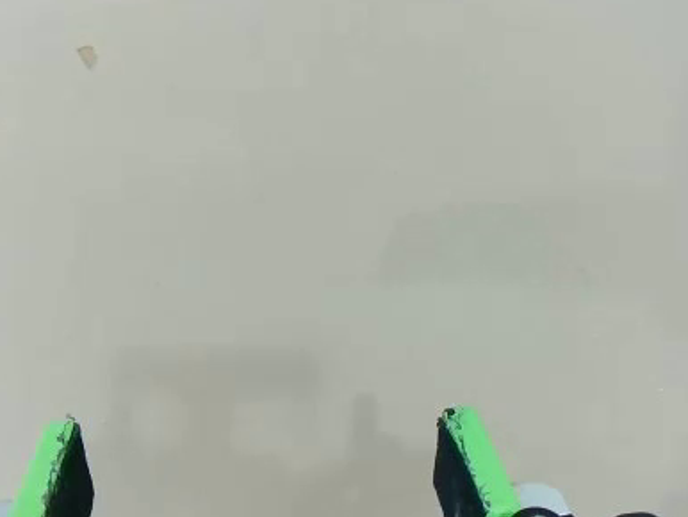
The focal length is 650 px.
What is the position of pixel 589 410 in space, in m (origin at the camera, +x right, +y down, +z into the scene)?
(0.101, 0.061, 0.247)

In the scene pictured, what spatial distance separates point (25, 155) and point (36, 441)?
4.85 inches

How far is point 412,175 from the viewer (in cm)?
25.6

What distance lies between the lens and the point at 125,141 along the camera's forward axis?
0.840 ft

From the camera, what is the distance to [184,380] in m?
0.25

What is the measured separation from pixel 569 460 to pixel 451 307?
81 mm

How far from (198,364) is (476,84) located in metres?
0.16

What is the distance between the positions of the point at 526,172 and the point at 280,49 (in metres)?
0.11

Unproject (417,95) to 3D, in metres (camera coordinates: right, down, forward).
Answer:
(0.031, -0.067, 0.260)

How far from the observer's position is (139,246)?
0.25 m

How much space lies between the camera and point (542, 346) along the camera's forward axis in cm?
24.9

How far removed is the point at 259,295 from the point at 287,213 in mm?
34

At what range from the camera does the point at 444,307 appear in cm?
25.1

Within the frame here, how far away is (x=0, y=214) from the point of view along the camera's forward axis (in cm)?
25.2

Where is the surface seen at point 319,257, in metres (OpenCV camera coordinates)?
(-0.009, 0.000, 0.252)

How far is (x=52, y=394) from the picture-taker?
244 millimetres

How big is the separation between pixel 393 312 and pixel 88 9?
0.19m

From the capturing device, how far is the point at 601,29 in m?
0.27
